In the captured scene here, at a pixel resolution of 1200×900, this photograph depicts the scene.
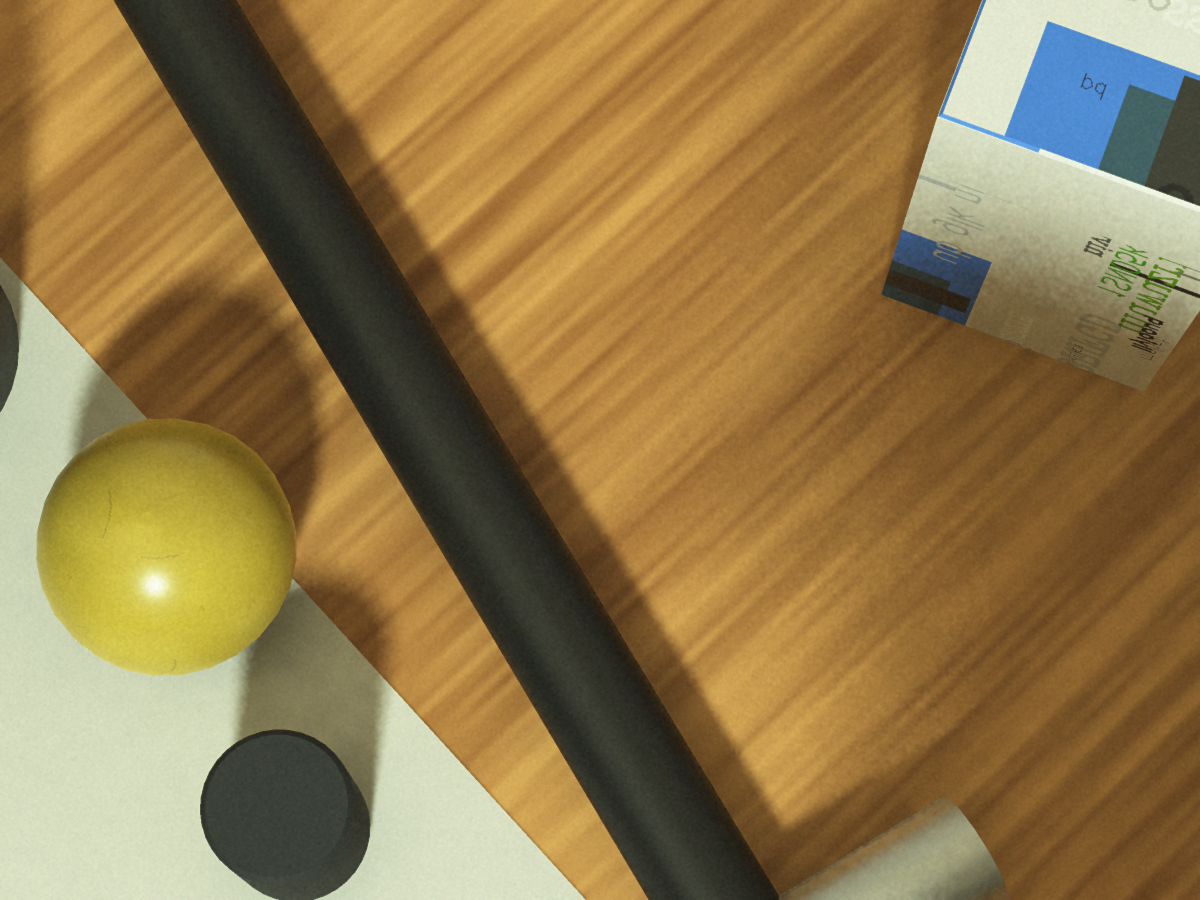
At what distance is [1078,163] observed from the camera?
564 mm

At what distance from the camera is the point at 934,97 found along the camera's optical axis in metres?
0.695

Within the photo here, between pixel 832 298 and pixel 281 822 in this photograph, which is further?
pixel 832 298

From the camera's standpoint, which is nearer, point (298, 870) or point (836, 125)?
point (298, 870)

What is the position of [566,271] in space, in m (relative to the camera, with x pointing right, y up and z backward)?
(-0.008, 0.042, -0.685)

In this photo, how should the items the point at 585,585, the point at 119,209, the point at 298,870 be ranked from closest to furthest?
the point at 298,870, the point at 585,585, the point at 119,209

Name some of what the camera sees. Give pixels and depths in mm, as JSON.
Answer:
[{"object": "cylinder", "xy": [285, 815], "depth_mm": 609}]

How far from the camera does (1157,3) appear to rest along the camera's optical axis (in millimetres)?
572

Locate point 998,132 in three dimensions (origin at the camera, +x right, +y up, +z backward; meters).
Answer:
(0.078, 0.062, -0.565)

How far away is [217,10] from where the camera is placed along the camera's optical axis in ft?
2.214

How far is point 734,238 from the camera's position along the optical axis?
68.7cm

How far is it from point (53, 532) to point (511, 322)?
12.3cm

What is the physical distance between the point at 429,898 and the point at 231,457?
0.359 ft

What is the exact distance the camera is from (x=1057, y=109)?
566 millimetres

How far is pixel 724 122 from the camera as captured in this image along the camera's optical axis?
2.275ft

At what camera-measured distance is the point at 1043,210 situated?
1.943 feet

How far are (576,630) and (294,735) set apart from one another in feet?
0.222

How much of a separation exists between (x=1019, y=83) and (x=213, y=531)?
0.631 ft
